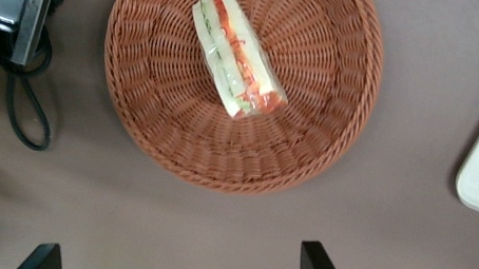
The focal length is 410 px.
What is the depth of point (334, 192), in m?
0.524
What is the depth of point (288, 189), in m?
0.527
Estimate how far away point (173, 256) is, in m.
0.568
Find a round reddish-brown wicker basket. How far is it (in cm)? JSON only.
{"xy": [306, 2], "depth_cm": 44.5}
